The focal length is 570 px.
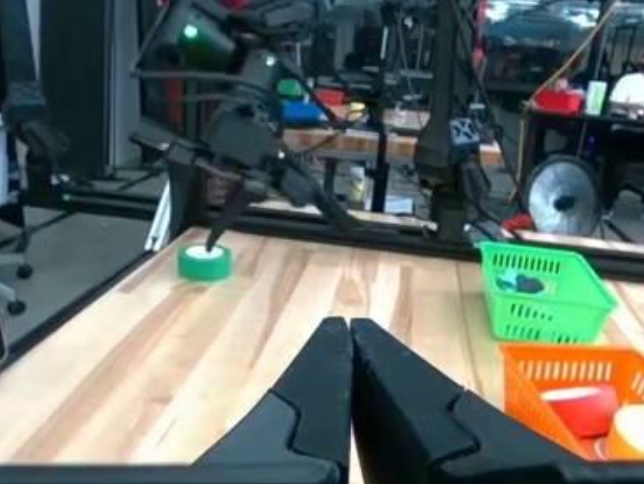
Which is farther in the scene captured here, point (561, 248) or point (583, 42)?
point (583, 42)

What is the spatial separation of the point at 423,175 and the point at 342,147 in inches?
41.38

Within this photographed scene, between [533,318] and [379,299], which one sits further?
[379,299]

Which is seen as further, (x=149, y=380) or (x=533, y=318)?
(x=533, y=318)

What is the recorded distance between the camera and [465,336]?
56.0cm

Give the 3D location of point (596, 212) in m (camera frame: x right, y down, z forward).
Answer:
(1.560, -0.168, 3.296)

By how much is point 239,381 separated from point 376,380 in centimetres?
38.4

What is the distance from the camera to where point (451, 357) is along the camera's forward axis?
516 mm

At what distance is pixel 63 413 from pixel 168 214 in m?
0.380

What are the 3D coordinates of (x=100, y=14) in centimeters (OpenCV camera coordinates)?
(-131.6, -134.5, 335.5)

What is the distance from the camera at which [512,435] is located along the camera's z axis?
0.065m

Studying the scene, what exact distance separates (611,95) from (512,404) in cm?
362.6

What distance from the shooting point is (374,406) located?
3.38 inches

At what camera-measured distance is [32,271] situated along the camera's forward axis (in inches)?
100.70

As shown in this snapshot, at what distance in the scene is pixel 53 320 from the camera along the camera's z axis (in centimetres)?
51.5

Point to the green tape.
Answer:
[206,259]

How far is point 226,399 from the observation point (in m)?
0.428

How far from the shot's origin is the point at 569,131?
3.596 meters
